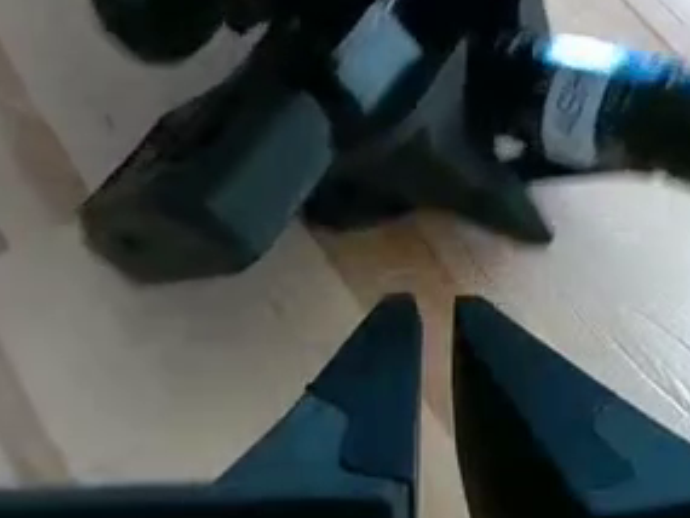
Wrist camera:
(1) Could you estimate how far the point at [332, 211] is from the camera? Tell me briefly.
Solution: The point at [332, 211] lies at roughly 0.204 m from the camera.
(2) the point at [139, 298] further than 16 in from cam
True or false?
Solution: false
